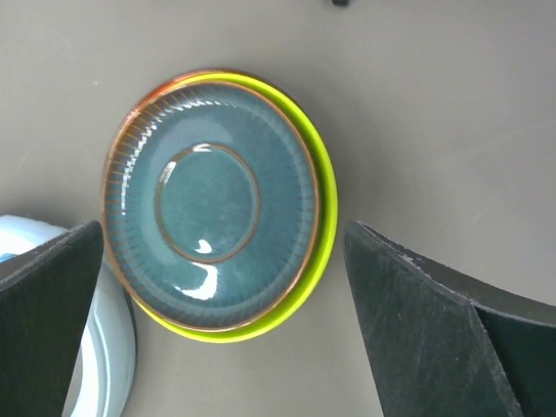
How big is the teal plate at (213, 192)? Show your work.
True size ≈ 14.0 cm
Opposite edges: (211, 83), (211, 330)
Apparent size = 330 - 83 = 247 px
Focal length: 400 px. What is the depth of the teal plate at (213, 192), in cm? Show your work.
Depth = focal length × true size / apparent size = 400 × 14.0 / 247 = 22.7 cm
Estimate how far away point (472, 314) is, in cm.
7.2
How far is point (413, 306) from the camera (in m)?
0.094
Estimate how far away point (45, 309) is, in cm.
10.2
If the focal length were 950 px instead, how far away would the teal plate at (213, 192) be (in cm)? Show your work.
Depth = focal length × true size / apparent size = 950 × 14.0 / 247 = 53.8 cm
